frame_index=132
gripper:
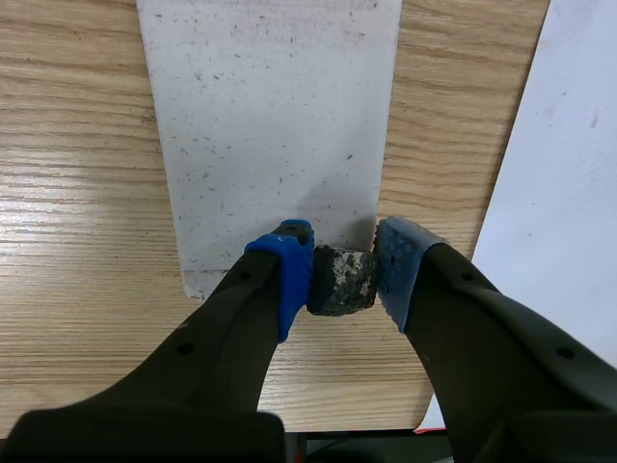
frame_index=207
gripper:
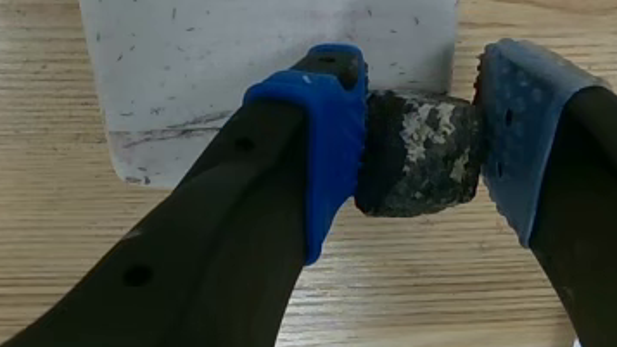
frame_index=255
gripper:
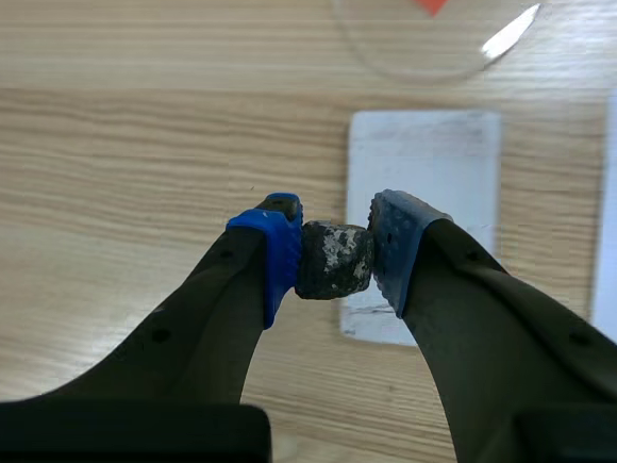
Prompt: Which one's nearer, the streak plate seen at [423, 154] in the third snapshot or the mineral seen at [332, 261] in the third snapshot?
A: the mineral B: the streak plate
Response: A

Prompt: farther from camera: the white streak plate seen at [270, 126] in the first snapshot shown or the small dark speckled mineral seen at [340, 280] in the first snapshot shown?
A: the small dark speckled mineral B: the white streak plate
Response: A

